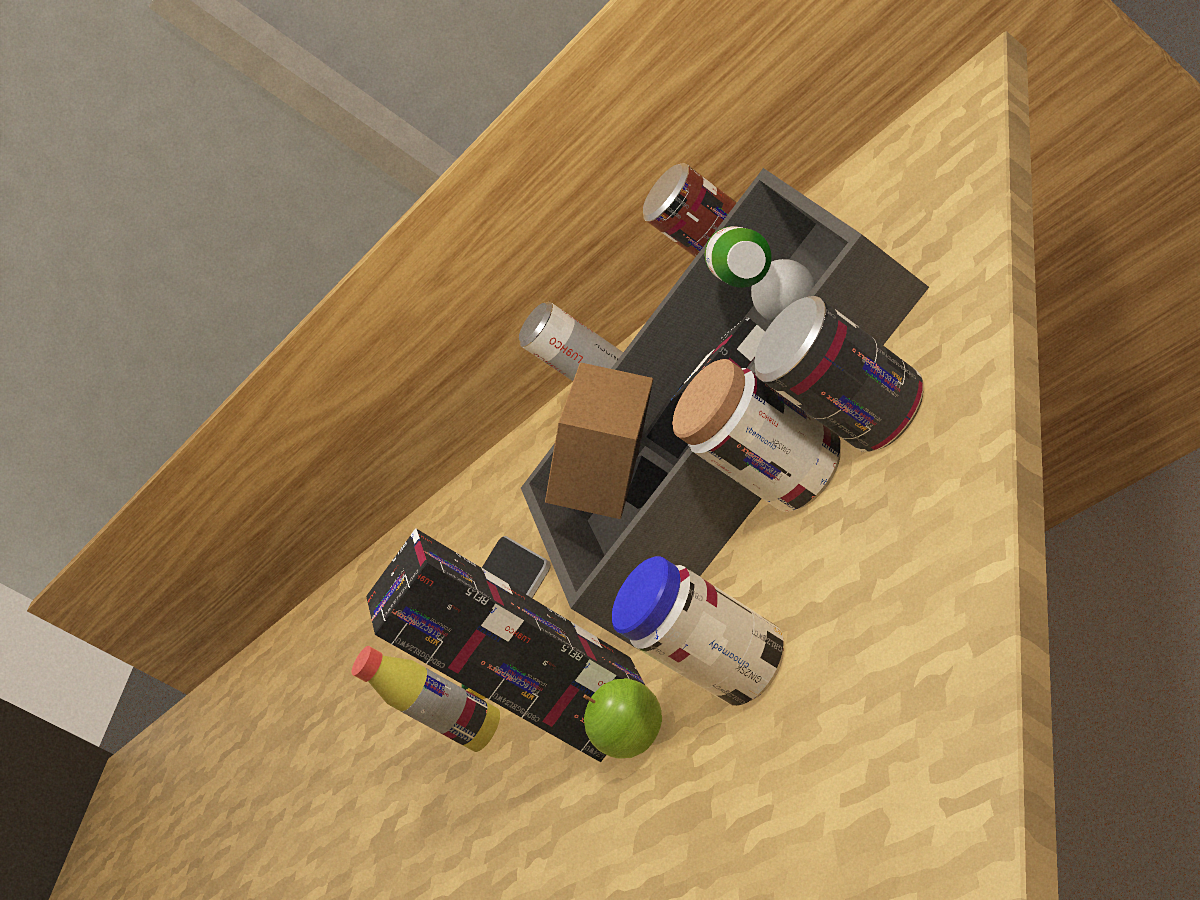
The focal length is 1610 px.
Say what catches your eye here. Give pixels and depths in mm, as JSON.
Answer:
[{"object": "box", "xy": [493, 638], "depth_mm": 1240}, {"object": "ball", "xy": [781, 287], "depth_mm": 1389}]

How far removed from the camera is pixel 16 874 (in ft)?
8.018

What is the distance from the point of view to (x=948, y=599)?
41.08 inches

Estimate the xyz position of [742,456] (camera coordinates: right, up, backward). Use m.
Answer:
(0.107, -0.005, -1.215)

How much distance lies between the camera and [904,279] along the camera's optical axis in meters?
1.272

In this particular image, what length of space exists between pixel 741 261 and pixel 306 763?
87.8 centimetres

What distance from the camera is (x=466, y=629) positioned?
4.043 feet

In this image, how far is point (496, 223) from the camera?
1904mm

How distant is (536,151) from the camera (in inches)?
71.56

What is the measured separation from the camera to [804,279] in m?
1.394

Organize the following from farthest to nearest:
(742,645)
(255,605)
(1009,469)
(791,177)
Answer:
(255,605) > (791,177) > (742,645) > (1009,469)

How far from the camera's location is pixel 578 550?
1447mm

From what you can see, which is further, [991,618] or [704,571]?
[704,571]

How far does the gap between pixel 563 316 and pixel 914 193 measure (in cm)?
38.0

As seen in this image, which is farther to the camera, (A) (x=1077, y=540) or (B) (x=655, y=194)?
(A) (x=1077, y=540)

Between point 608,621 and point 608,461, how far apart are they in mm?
140

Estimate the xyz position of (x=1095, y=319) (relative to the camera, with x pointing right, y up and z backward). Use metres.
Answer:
(0.574, 0.151, -1.868)

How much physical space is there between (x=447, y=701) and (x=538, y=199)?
2.159ft
